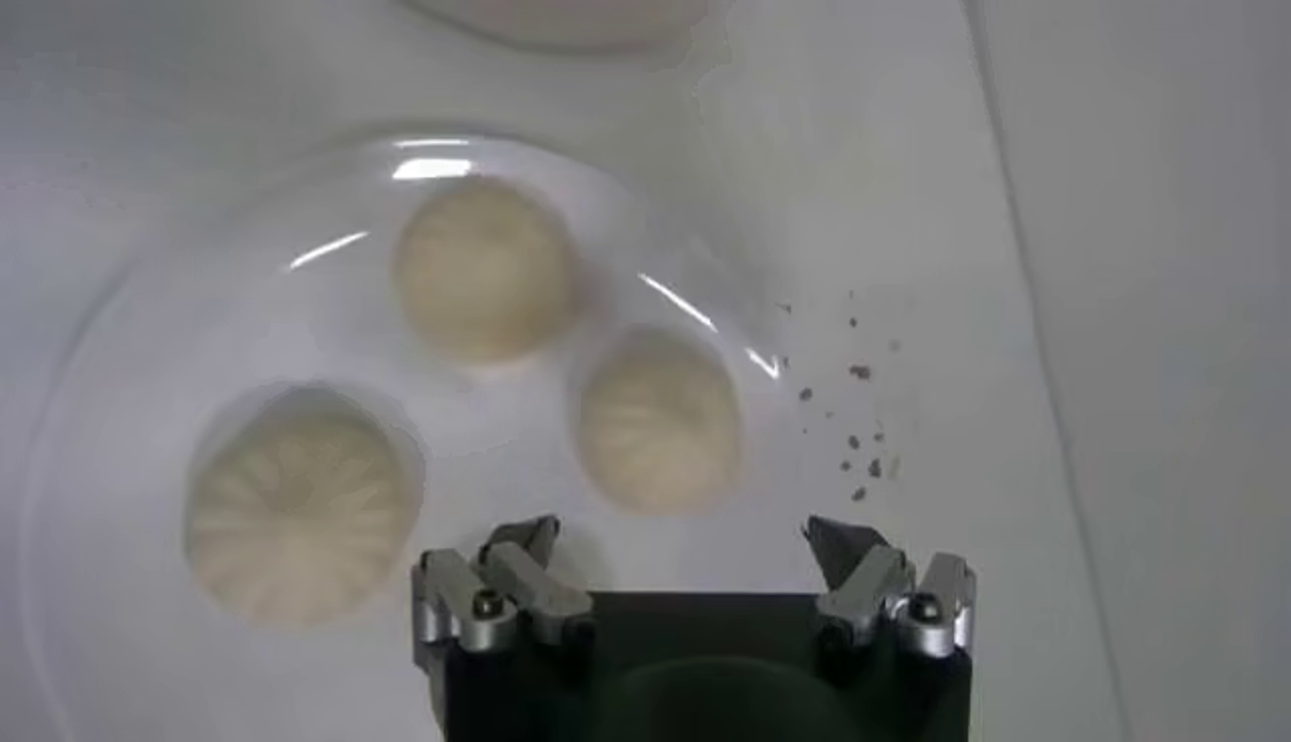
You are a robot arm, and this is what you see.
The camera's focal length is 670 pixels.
Query: The baozi at (656, 418) width? Answer in m.
Result: 0.083
Query: Compute the depth of the baozi at (656, 418) in camera coordinates. Answer in m.
Result: 0.336
Query: depth from camera for the plate at (120, 343)
Answer in m.
Result: 0.253
Query: How distant is the plate at (120, 343) from the baozi at (656, 418)? Answer in m.
Result: 0.224
